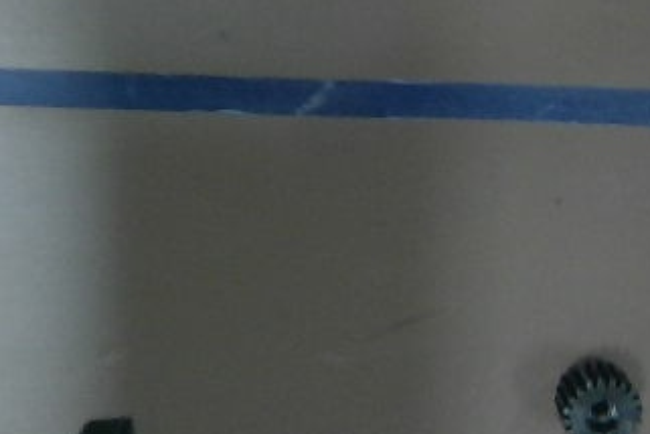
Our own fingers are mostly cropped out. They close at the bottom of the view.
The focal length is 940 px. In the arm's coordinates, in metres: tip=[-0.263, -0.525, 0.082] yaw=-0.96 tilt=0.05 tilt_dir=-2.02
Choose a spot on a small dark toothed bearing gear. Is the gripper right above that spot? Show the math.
Small dark toothed bearing gear: at (596, 400)
Spot straight below the gripper: (382, 250)
Gap right in the picture ≈ 0.059 m
Gap up in the picture ≈ -0.044 m
Picture right, in the arm's axes = (cos(yaw), sin(yaw)) = (cos(-0.96), sin(-0.96)) = (0.574, -0.819)
Picture up, in the arm's axes = (-sin(yaw), cos(yaw)) = (0.819, 0.574)
Move = gap right · picture right + gap up · picture up = 0.059 · (0.574, -0.819) + (-0.044) · (0.819, 0.574) = (-0.002, -0.074) m
Goal = tip + move = (-0.263, -0.525) + (-0.002, -0.074) = (-0.265, -0.599) m
Distance to move = √((-0.002)² + (-0.074)²) = 0.074 m
Lined up (within 0.02 m)? 0.074 ≥ 0.02, so no
